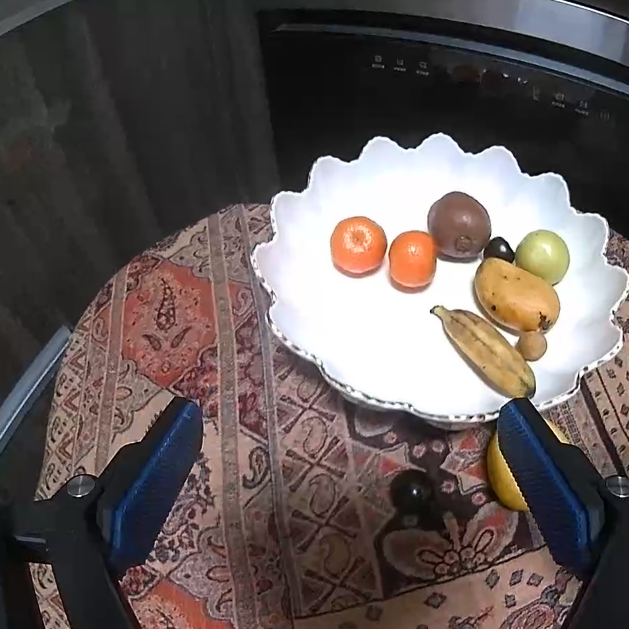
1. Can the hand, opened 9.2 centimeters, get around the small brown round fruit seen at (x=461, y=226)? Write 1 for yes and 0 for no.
1
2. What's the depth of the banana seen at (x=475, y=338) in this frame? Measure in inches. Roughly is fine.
11
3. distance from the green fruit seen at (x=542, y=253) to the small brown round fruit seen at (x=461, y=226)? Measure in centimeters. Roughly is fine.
7
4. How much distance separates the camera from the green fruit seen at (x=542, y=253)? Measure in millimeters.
308
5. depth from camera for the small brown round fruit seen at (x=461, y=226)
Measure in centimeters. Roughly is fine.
33
